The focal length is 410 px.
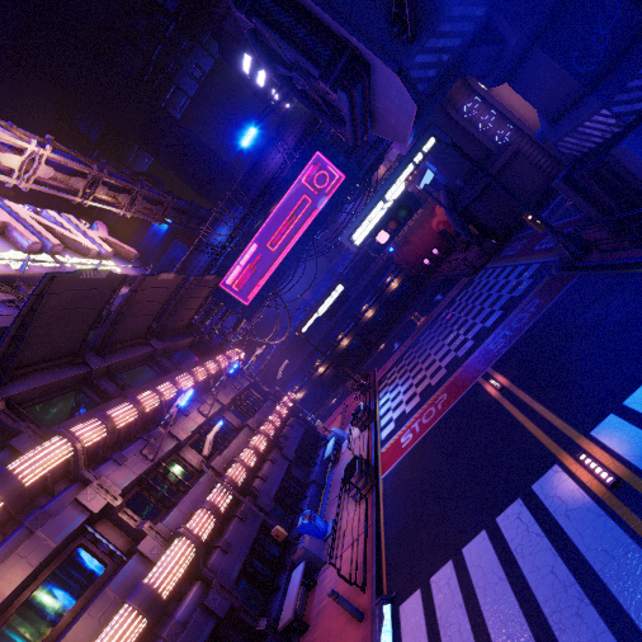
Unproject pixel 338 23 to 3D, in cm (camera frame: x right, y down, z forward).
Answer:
(41, -702, 1030)

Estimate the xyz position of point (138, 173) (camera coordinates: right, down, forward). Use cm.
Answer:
(-3024, -2415, 6958)

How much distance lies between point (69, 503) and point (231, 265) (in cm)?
2222

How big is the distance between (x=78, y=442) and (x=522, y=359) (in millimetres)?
14111

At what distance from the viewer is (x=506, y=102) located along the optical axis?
95.3ft

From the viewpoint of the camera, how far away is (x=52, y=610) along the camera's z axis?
32.6 ft

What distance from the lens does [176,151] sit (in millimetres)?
68922

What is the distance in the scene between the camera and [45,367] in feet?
48.0

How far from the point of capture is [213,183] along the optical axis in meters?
65.7

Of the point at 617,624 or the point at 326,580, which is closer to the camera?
the point at 617,624

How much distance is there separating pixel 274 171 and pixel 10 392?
22.3 meters

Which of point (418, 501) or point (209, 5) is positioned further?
point (209, 5)

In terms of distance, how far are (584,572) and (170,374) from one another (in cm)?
1870

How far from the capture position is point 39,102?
248 feet

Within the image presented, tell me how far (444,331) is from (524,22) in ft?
54.6

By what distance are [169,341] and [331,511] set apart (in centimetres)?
1324

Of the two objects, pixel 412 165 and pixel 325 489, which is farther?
pixel 325 489

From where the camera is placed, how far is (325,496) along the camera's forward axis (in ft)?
64.9

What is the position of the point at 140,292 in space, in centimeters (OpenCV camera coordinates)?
(-792, -116, 1791)

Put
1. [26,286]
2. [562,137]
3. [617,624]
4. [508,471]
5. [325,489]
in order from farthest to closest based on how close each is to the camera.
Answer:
1. [325,489]
2. [26,286]
3. [562,137]
4. [508,471]
5. [617,624]

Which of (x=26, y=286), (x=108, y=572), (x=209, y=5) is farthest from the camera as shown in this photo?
(x=209, y=5)

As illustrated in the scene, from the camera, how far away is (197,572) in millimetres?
11633

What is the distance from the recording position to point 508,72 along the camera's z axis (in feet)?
40.5
